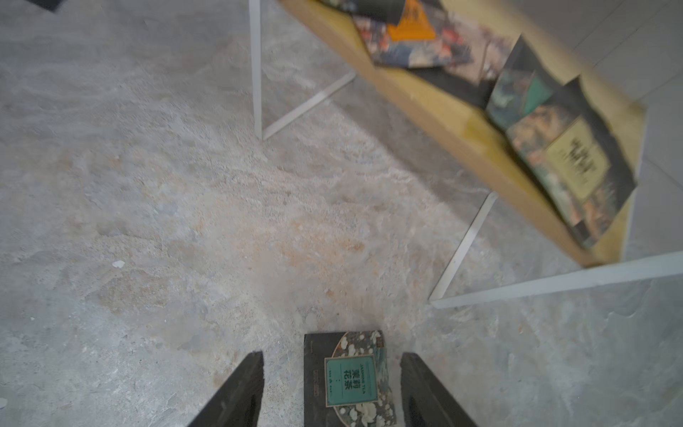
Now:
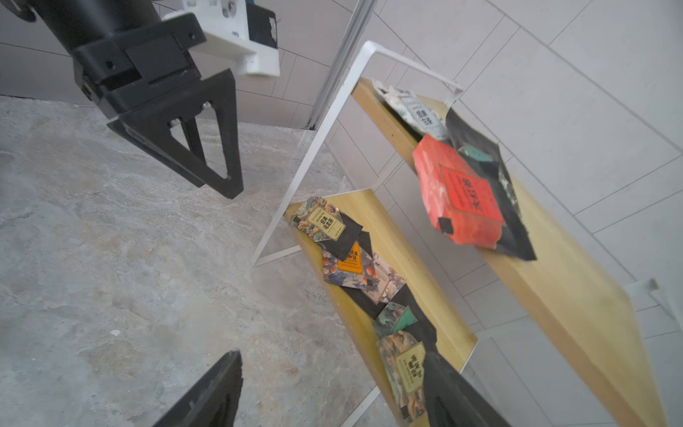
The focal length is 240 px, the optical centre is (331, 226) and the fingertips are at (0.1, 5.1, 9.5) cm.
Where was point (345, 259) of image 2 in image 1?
[400, 23]
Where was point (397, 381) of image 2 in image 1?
[558, 187]
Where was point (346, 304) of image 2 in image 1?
[427, 96]
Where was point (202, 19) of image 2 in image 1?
out of view
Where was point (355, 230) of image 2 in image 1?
out of view
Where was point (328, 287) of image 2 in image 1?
[386, 78]
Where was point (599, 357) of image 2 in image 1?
out of view
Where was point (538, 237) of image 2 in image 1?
out of view
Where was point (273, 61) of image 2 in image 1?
out of view
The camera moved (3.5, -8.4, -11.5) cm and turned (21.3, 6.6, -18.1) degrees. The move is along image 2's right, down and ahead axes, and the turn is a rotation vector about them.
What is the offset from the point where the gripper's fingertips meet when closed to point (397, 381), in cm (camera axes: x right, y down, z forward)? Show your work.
In image 1: (558, 187)
Lens distortion: small
With the camera's turn undone = (558, 187) rotated by (-21.3, -6.6, 18.1) degrees = (510, 342)
Parallax in x = 510 - 397 = 113 px
Pixels from centre = 510 - 331 = 179 px
Depth = (focal length * move right - pixels from centre * move ahead) / parallax = (240 * 3.5 - 179 * (-11.5)) / 113 = (840 - (-2058.5)) / 113 = 2898.5 / 113 = 25.7 cm
Right of the camera ~ 7.1 cm
Down from the camera ~ 15.6 cm
From the fingertips = (right, down, depth) - fingertips = (7.1, 15.6, 25.7) - (0.1, 5.1, 9.5) = (7.0, 10.5, 16.2) cm
Between the fingers? no
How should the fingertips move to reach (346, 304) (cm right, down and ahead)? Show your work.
In image 1: (427, 96)
Lens distortion: small, but non-square pixels can throw off triangulation
Depth ~ 28.7 cm
Right of the camera ~ 1.9 cm
Down from the camera ~ 8.7 cm
From the fingertips = (right, down, depth) - fingertips = (1.9, 8.7, 28.7) - (0.1, 5.1, 9.5) = (1.8, 3.6, 19.2) cm
Between the fingers? no
